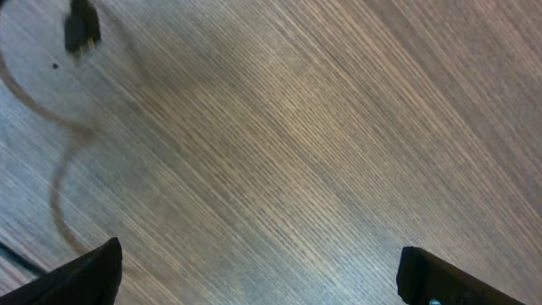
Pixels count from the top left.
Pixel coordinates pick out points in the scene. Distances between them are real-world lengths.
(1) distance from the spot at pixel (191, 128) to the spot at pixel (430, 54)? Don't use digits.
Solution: Seven inches.
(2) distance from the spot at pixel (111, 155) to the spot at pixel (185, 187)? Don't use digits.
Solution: Two inches.
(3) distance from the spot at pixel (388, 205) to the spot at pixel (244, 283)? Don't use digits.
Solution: Five inches.
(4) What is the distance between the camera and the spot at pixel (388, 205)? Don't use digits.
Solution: Eight inches.
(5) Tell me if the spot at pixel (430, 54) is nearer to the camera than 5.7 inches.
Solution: No.
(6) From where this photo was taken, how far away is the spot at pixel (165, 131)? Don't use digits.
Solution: Eight inches.
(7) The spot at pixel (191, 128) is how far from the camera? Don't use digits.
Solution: Eight inches.
